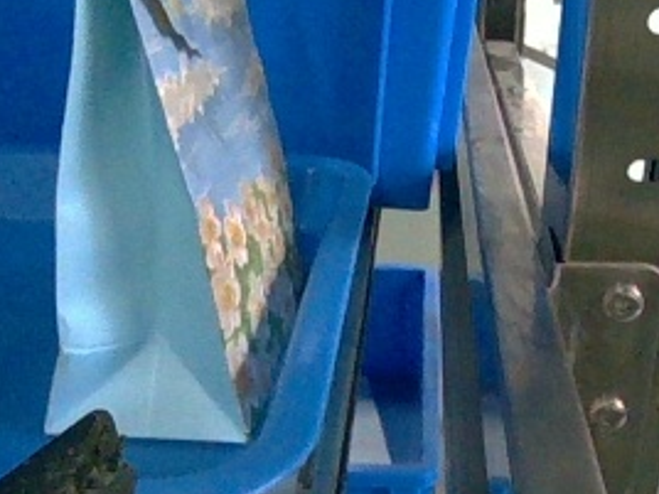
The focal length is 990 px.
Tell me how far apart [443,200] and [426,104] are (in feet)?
0.163

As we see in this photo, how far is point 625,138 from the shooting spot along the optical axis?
0.986ft

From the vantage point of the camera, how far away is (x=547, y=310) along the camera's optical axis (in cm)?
31.5

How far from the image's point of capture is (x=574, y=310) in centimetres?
33.7

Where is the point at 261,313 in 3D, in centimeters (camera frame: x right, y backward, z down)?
(-2.0, -31.0, 2.1)

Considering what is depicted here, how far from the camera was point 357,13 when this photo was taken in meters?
0.434

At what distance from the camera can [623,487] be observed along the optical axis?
14.55 inches

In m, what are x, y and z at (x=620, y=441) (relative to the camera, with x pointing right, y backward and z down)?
(0.110, -0.360, 0.073)

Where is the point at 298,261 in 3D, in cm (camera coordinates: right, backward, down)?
(-1.1, -38.1, 0.6)

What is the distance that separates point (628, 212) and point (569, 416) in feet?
0.290

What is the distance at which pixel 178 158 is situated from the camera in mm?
261

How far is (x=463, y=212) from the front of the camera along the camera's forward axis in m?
0.415

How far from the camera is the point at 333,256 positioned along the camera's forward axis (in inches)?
13.63

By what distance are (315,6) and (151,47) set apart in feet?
0.637

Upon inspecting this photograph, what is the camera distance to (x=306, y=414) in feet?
0.818
